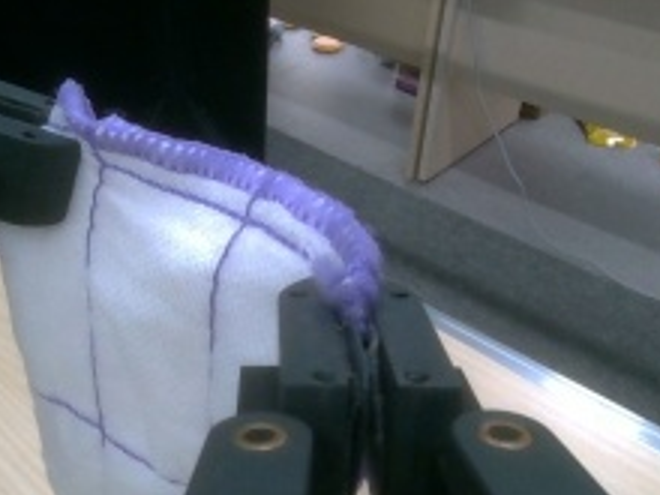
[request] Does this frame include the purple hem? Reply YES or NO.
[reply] YES
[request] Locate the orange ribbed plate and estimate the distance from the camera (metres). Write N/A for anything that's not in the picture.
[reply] N/A
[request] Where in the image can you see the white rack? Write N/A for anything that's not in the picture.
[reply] N/A
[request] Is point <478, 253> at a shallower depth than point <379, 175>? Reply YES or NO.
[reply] YES
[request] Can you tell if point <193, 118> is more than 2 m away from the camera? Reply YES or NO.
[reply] NO
